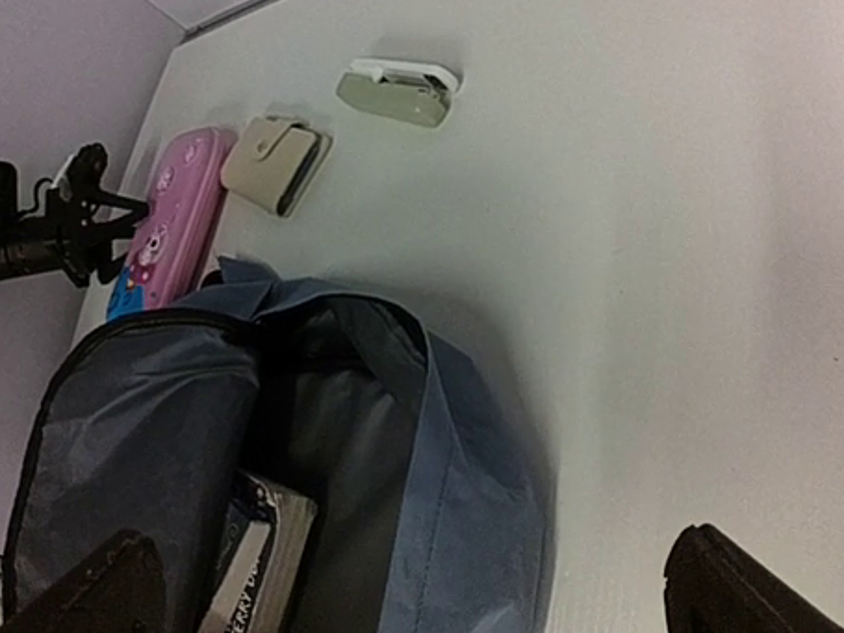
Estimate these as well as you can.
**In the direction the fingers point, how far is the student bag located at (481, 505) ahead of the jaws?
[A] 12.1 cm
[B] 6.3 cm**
A

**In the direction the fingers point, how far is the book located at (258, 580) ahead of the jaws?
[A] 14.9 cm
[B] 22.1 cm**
A

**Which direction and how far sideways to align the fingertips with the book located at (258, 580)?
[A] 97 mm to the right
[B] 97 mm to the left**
B

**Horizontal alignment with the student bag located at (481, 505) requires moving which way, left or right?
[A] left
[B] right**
B

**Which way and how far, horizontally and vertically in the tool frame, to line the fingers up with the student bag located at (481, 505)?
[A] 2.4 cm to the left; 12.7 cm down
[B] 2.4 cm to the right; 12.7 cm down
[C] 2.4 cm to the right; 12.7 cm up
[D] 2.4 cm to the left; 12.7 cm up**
B

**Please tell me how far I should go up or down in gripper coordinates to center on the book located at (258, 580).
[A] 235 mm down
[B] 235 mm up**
A

